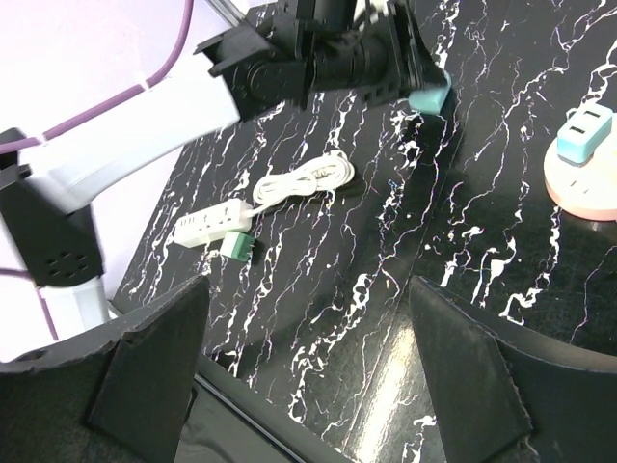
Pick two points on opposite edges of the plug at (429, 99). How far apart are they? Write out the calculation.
Physical span ~ 5.3 cm
Endpoints: (416, 109), (451, 85)
Span in pixels = sqrt((451 - 416)**2 + (109 - 85)**2) = 42 px
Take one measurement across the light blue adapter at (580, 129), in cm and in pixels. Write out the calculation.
Physical span ~ 3.6 cm
Endpoints: (567, 119), (599, 145)
Span in pixels = sqrt((599 - 567)**2 + (145 - 119)**2) = 41 px
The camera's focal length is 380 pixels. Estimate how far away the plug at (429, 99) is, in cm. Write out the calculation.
Distance = focal length * physical span / span in pixels = 380 * 5.3 / 42 = 48.0 cm
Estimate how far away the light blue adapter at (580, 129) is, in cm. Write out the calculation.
Distance = focal length * physical span / span in pixels = 380 * 3.6 / 41 = 33.4 cm
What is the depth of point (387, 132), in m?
0.54
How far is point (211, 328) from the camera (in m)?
0.60
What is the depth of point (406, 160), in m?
0.51
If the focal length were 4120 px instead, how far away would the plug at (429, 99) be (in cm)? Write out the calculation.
Distance = focal length * physical span / span in pixels = 4120 * 5.3 / 42 = 519.9 cm
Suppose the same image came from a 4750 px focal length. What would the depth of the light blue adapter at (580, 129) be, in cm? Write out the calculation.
Distance = focal length * physical span / span in pixels = 4750 * 3.6 / 41 = 417.1 cm
